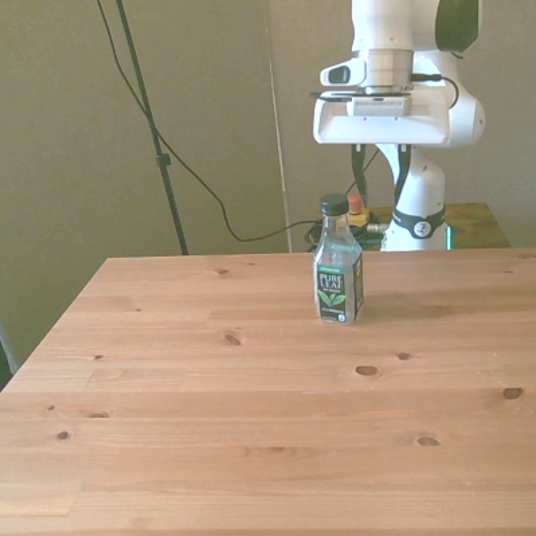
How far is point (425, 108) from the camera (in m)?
0.741
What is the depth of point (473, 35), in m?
0.767
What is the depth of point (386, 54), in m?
0.697
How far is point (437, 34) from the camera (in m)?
0.754
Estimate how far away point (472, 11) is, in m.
0.735
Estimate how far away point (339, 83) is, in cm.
72.9
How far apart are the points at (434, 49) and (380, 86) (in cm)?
13.2
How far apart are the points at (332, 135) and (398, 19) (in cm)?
17.4
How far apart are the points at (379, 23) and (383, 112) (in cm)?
11.4
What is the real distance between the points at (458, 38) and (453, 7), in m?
0.042
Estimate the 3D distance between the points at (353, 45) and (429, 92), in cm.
12.1
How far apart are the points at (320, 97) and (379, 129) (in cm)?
9.5
